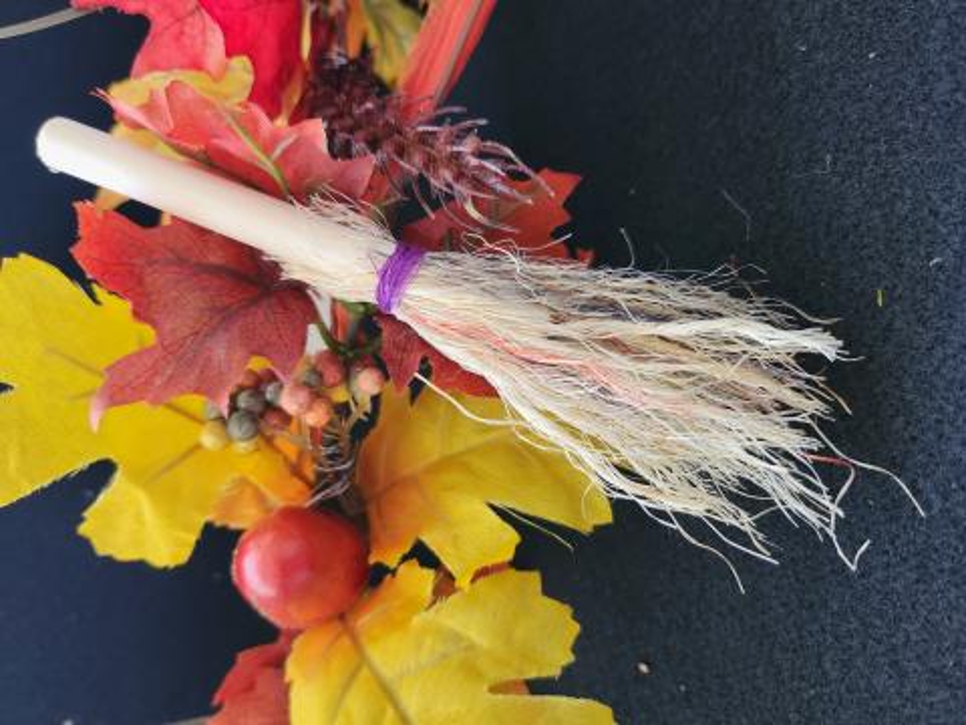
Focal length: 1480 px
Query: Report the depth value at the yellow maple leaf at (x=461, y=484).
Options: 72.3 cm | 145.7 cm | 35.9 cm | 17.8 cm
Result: 35.9 cm
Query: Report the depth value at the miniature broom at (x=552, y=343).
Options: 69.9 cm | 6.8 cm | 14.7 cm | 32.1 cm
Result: 32.1 cm
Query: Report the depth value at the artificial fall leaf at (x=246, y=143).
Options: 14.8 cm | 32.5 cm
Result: 32.5 cm
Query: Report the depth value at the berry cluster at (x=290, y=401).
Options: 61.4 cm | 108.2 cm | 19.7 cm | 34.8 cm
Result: 34.8 cm
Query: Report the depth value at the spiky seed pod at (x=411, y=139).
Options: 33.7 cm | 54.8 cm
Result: 33.7 cm
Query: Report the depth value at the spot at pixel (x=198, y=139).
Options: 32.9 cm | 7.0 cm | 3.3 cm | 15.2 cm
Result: 32.9 cm
